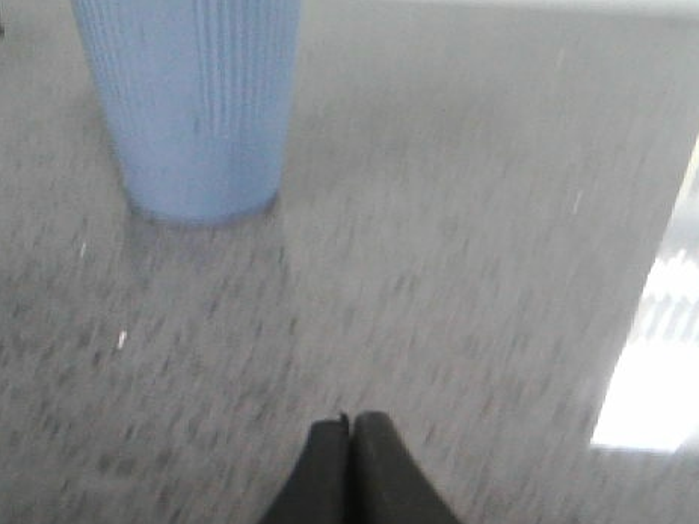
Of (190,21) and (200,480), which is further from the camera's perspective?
(190,21)

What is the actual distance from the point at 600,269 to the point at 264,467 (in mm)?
139

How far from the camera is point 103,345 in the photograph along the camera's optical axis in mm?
205

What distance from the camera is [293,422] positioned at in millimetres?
185

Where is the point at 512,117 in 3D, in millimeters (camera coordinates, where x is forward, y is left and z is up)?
(359, -79, 70)

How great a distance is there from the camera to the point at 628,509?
0.557 feet

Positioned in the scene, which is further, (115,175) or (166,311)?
(115,175)

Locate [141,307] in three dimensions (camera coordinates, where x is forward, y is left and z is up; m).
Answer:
(0.219, 0.062, -0.013)

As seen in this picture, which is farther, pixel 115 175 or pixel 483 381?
pixel 115 175

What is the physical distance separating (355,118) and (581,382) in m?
0.18

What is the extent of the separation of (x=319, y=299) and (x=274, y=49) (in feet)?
0.26

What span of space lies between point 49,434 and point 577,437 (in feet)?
0.43

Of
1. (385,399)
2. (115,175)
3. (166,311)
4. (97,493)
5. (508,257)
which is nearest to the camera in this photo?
(97,493)

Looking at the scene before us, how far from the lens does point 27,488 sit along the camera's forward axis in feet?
0.54

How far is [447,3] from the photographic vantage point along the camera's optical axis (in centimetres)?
49.8

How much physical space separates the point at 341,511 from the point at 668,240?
22.2 cm

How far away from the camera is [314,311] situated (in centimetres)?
22.3

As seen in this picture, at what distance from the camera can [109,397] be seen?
188 mm

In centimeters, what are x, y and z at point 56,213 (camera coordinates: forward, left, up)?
(25.9, 10.2, 1.7)

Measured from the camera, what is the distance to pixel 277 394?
0.19 metres

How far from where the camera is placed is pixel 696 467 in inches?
7.18

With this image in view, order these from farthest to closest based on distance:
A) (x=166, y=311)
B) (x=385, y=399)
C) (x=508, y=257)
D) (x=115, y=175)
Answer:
(x=115, y=175) > (x=508, y=257) > (x=166, y=311) > (x=385, y=399)
